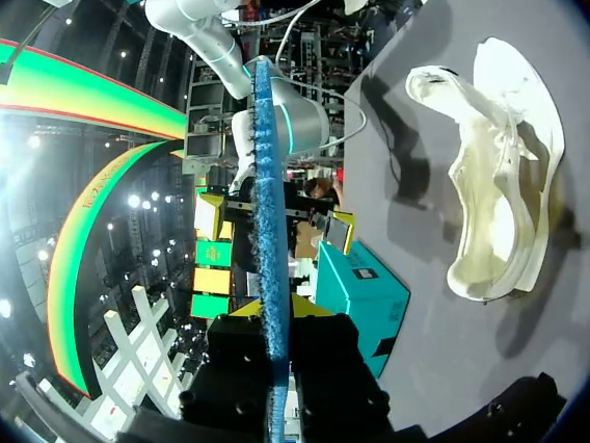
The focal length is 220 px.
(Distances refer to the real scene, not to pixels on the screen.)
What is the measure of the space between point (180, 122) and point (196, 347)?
274.29 inches

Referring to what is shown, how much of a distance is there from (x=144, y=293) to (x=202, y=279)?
256.8 cm

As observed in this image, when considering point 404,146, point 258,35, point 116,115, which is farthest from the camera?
point 116,115

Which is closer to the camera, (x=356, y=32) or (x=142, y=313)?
(x=356, y=32)

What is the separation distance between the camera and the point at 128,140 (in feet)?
13.16

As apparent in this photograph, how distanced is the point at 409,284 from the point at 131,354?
5841mm

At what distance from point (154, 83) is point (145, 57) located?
80.1 cm

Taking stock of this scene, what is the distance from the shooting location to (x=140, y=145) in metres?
4.43

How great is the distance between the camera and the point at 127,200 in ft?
14.09

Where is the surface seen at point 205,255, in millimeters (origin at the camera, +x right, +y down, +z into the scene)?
(-3044, 1161, 6986)

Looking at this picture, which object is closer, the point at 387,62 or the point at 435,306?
the point at 435,306

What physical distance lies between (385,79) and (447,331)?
1.989 ft

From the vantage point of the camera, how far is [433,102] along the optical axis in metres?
0.15

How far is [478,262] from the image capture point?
0.16m

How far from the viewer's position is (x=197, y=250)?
6949 mm

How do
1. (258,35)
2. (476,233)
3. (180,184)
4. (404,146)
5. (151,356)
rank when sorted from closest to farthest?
1. (476,233)
2. (404,146)
3. (258,35)
4. (151,356)
5. (180,184)

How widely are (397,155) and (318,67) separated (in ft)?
7.43

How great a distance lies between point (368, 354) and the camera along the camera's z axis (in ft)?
1.41

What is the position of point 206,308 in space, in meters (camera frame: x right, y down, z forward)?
(-3.093, 3.057, 6.845)

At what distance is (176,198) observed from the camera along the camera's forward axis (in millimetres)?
6210

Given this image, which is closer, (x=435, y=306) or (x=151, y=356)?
(x=435, y=306)

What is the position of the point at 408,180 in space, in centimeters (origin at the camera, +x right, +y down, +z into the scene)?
(24.9, -8.8, 43.1)

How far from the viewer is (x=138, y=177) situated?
4387 mm
